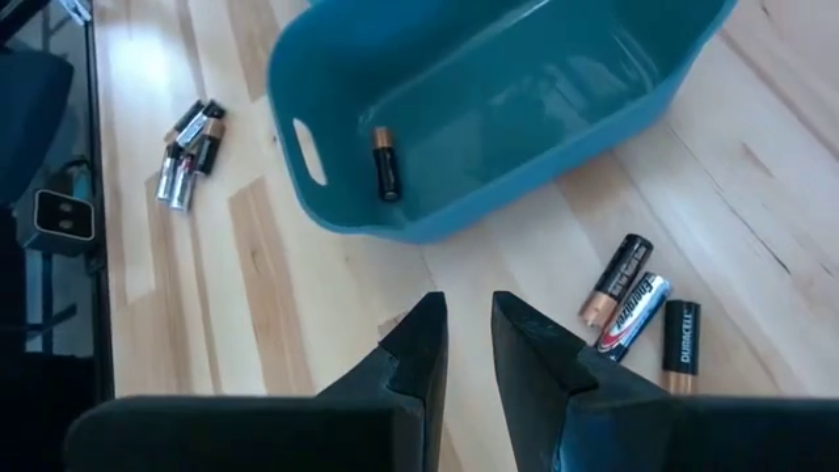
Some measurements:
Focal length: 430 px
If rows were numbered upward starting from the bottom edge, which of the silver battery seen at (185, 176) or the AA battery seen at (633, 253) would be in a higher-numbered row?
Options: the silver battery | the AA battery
the silver battery
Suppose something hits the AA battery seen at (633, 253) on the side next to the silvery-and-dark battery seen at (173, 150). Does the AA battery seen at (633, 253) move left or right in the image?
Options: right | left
right
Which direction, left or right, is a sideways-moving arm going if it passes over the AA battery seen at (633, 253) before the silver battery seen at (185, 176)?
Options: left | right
left
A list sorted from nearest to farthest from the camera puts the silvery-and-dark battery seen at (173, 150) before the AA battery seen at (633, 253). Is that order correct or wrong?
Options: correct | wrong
wrong
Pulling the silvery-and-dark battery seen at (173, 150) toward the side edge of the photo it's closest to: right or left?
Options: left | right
left
